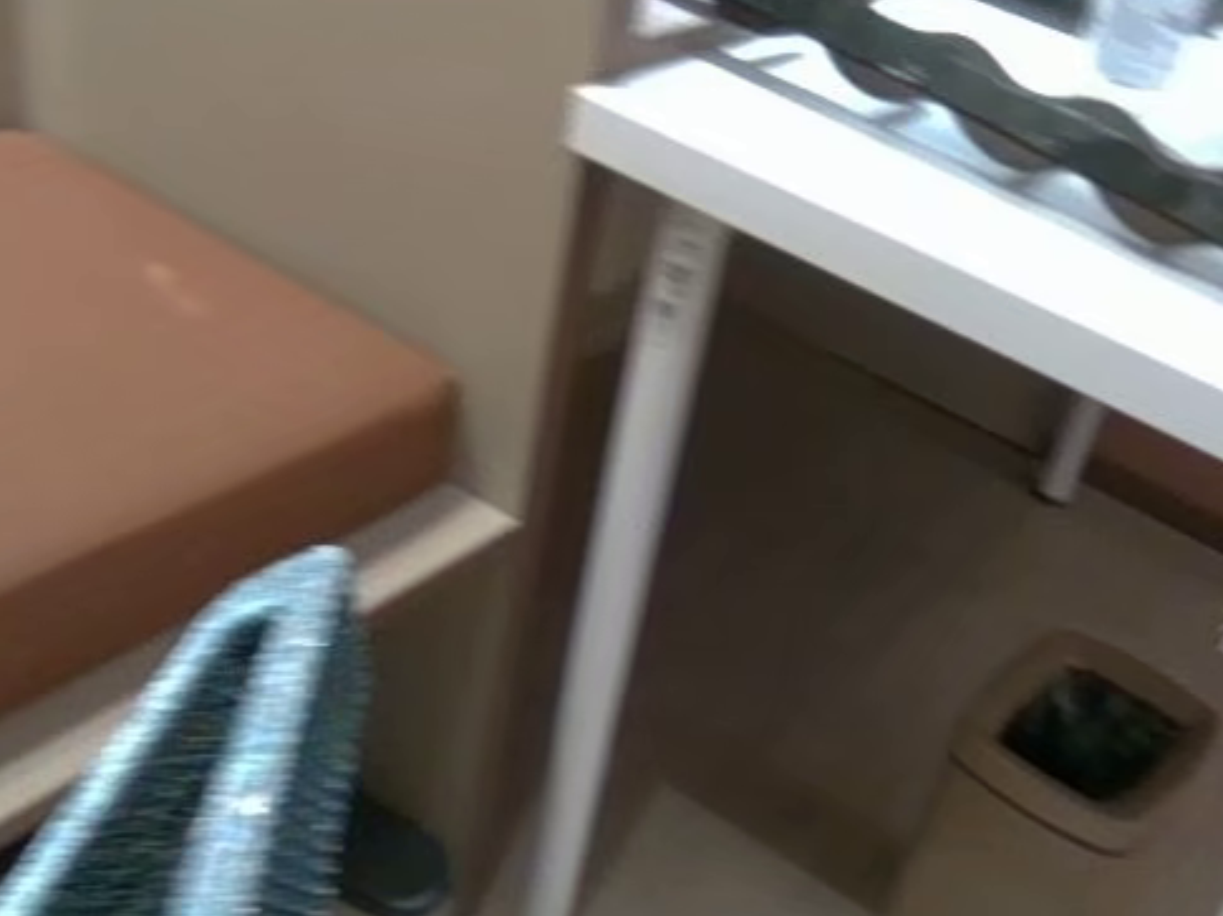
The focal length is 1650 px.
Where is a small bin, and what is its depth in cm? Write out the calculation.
Position in the image: (1042, 839)
Opposite edges: (934, 804), (1131, 894)
Size in pixels = √((1131 − 934)² + (894 − 804)²) = 217 px
True size ≈ 15.9 cm
Depth = focal length × true size ÷ size in pixels = 1650 × 15.9 ÷ 217 = 120.9 cm
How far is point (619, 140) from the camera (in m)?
0.892
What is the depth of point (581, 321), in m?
1.012
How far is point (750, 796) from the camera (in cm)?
155.2
